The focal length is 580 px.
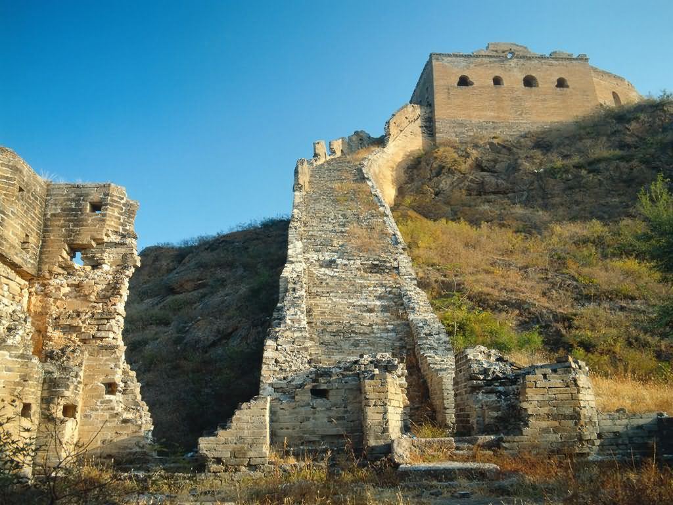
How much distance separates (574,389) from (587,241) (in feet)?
54.0

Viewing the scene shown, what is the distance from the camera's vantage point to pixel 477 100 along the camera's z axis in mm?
35094

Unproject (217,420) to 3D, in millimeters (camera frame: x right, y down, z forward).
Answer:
(-2732, 3845, 13305)

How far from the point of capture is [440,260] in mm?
21031

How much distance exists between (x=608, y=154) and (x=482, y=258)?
13.7 metres

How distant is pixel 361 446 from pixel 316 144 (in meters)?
23.0

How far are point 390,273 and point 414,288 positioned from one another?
4.30ft

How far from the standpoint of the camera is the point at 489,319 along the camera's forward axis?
16141 mm

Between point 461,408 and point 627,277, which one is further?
point 627,277

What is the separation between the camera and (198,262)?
25.9 meters

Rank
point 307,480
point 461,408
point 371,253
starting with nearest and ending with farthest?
1. point 307,480
2. point 461,408
3. point 371,253

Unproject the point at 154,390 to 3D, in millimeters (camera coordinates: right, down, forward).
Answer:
(-4670, 3555, 14930)

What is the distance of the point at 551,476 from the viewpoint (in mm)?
6902

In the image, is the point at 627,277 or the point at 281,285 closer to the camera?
the point at 281,285

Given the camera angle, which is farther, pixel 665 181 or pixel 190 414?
pixel 665 181

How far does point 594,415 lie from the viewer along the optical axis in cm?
844

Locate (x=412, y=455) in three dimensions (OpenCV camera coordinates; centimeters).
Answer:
(105, 280, 802)

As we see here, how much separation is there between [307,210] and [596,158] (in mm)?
17069

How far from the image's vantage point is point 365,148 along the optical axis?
3241cm

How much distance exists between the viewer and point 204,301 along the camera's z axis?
2108 cm

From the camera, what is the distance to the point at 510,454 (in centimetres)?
800

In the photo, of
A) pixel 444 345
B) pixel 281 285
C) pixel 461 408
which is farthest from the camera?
pixel 281 285

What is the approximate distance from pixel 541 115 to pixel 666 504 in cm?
3343
